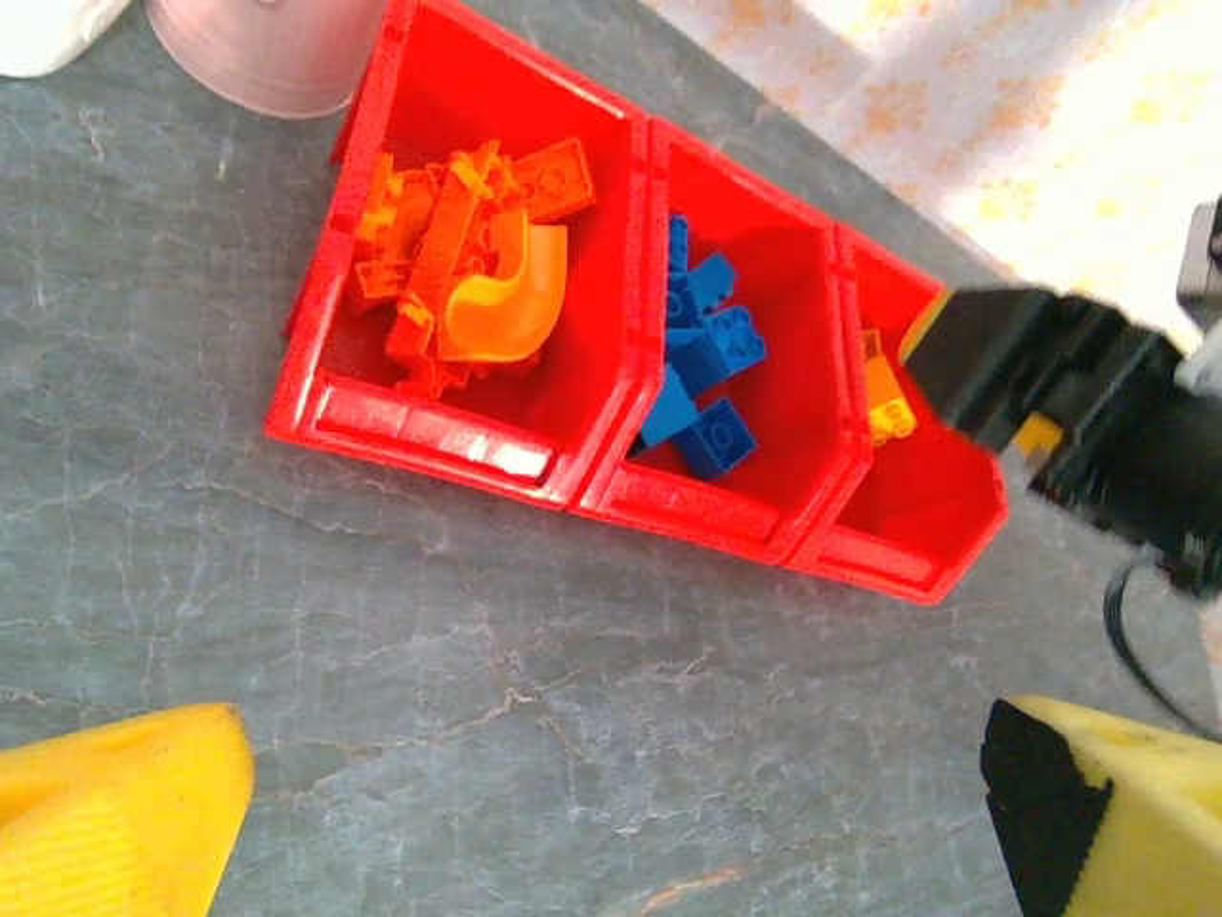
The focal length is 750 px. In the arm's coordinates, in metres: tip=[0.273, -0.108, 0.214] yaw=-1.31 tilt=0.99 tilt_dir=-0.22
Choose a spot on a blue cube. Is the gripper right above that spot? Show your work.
Blue cube: pixel (718, 440)
Spot straight below the gripper: (269, 758)
Offset right in the picture ≈ 0.189 m
Offset up in the picture ≈ 0.151 m
Picture right, in the arm's axes = (cos(yaw), sin(yaw)) = (cos(-1.31), sin(-1.31)) = (0.258, -0.966)
Picture up, in the arm's axes = (-sin(yaw), cos(yaw)) = (0.966, 0.258)
Move = offset right × picture right + offset up × picture up = 0.189 × (0.258, -0.966) + 0.151 × (0.966, 0.258) = (0.195, -0.144) m
Target = tip + move = (0.273, -0.108) + (0.195, -0.144) = (0.468, -0.252) m
Distance to move = √(0.195² + (-0.144)²) = 0.242 m
Lined up (within 0.02 m)? 0.242 ≥ 0.02, so no
